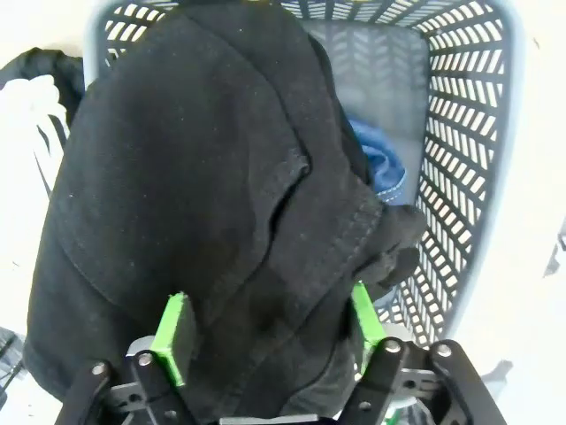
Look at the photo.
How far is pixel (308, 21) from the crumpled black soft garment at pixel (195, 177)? They're about 7 in apart.
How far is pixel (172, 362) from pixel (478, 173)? They're about 7 in apart.
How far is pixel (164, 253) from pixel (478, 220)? They're about 7 in apart.
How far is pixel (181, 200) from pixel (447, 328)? They're about 7 in apart.
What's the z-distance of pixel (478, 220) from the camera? The camera is 6 in from pixel (478, 220).
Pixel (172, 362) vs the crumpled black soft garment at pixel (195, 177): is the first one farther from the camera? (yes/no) No.
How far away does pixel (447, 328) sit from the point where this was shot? Its depth is about 8 in.
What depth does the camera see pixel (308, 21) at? 9 in, roughly.
